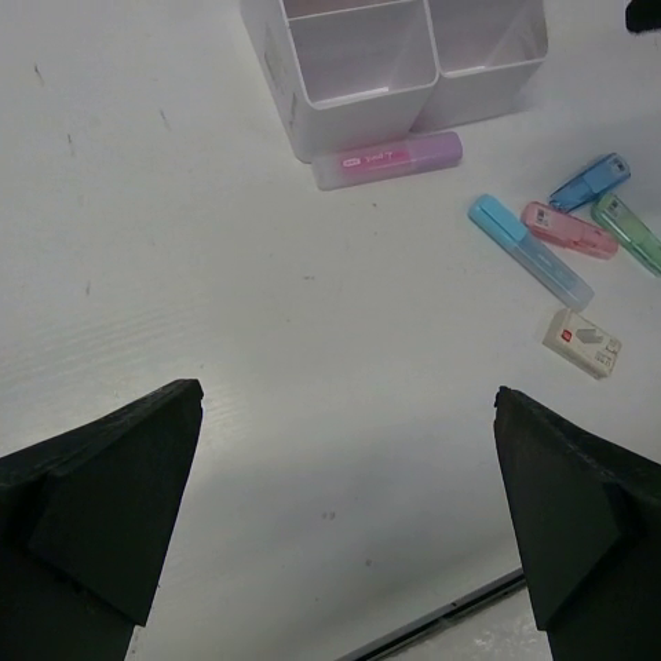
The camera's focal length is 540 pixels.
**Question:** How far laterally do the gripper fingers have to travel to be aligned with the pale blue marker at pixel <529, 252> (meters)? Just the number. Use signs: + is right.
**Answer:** 0.129

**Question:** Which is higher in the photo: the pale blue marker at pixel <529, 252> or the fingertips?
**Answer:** the pale blue marker at pixel <529, 252>

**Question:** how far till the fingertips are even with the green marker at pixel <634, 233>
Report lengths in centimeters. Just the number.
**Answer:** 26.5

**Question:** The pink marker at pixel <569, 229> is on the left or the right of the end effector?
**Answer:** right

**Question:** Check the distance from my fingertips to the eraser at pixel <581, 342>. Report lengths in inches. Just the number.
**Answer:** 12.0

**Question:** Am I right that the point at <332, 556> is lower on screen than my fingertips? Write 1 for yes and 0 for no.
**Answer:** 1

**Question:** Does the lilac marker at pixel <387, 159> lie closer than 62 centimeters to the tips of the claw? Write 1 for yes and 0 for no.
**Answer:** 1

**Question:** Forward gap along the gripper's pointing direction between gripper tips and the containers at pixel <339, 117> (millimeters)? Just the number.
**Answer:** 250

